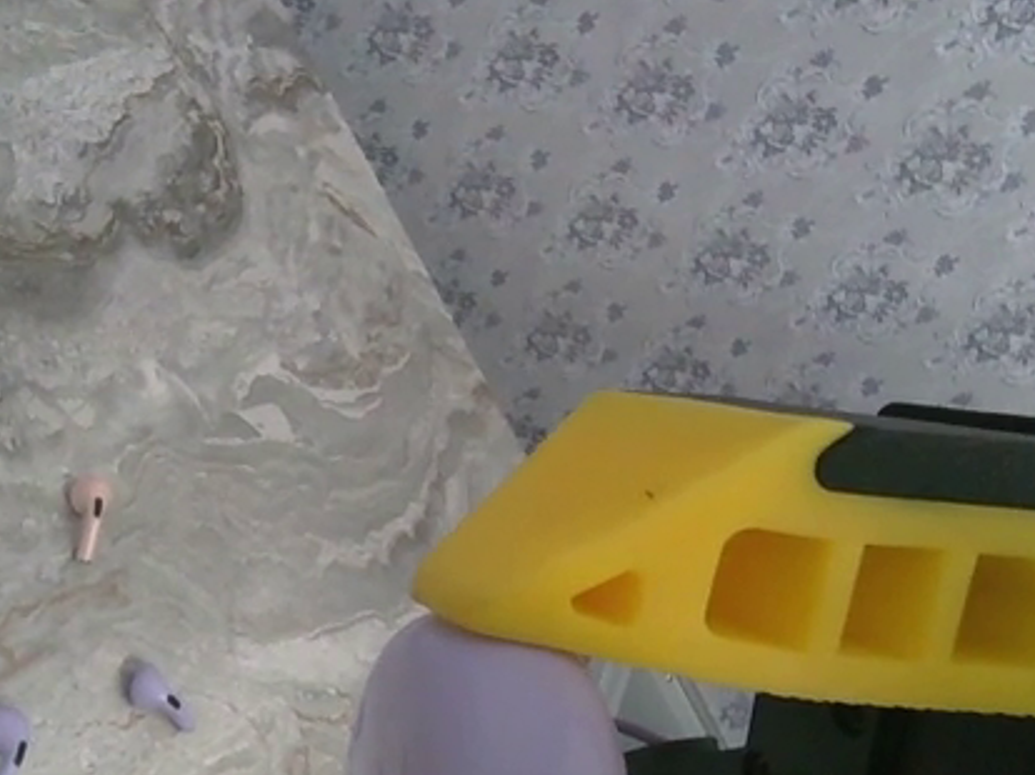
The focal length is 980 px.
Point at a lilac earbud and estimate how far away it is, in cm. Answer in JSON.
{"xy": [146, 688], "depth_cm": 35.4}
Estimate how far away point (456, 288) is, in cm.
68.9
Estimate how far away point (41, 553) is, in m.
0.347
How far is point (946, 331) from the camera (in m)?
0.585
